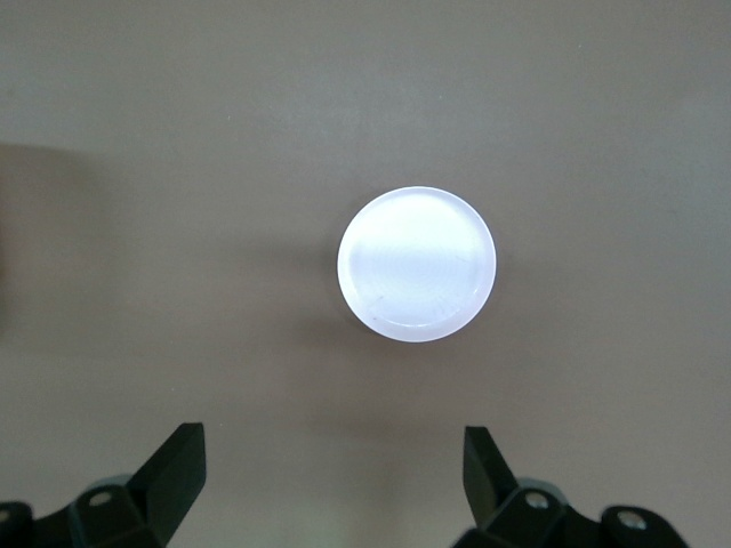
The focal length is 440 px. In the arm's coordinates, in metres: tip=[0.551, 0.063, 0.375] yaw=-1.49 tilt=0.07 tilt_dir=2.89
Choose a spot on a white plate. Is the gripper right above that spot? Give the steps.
White plate: at (417, 248)
Spot straight below the gripper: (363, 269)
Offset right in the image ~ 0.064 m
Offset up in the image ~ 0.024 m
Image right, in the arm's axes = (cos(yaw), sin(yaw)) = (cos(-1.49), sin(-1.49)) = (0.081, -0.997)
Image up, in the arm's axes = (-sin(yaw), cos(yaw)) = (0.997, 0.081)
Move = offset right * image right + offset up * image up = 0.064 * (0.081, -0.997) + 0.024 * (0.997, 0.081) = (0.029, -0.062) m
New position = tip + move = (0.551, 0.063) + (0.029, -0.062) = (0.580, 0.001) m
Distance to move = sqrt(0.029**2 + (-0.062)**2) = 0.068 m
Lined up (within 0.02 m)? 0.068 >= 0.02, so no
